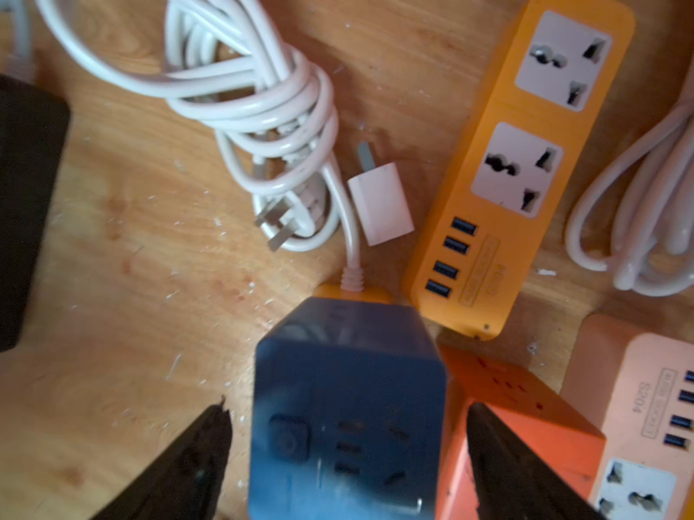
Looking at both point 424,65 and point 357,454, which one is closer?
point 357,454

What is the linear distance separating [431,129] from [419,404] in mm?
139

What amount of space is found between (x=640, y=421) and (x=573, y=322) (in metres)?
0.050

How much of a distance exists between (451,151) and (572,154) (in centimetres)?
5.7

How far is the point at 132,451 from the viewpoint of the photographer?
196 mm

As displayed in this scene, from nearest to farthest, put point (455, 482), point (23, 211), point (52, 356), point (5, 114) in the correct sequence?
point (455, 482) < point (5, 114) < point (23, 211) < point (52, 356)

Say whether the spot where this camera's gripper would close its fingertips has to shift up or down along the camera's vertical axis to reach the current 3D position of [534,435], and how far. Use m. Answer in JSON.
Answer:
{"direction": "down", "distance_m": 0.019}

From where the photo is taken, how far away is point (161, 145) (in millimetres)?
177

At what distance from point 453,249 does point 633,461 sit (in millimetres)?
135

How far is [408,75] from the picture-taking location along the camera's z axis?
0.165m

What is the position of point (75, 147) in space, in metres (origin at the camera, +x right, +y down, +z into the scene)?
(-0.171, -0.066, 0.181)

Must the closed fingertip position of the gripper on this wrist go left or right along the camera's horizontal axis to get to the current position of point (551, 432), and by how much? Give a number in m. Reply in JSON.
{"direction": "right", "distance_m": 0.084}

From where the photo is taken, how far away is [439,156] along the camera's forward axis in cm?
16.8

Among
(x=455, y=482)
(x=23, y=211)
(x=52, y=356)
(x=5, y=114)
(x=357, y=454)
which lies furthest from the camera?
(x=52, y=356)

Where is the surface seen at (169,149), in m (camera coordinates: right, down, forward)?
(-0.109, -0.063, 0.177)

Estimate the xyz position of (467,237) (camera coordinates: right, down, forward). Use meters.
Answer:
(0.059, -0.010, 0.143)

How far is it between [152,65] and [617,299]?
0.304 metres

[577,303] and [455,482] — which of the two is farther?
[577,303]

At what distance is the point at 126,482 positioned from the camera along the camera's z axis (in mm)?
198

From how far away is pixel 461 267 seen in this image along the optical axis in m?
0.145

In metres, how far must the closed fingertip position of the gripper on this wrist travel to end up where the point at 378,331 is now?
0.028

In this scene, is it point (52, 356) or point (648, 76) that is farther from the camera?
point (52, 356)

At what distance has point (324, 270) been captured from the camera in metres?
0.178

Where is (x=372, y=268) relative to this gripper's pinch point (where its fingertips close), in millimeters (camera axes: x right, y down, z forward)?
(15, -44, 80)

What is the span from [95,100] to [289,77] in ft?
0.448

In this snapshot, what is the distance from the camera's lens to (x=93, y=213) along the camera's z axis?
0.602 feet

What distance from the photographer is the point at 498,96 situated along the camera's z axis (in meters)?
0.137
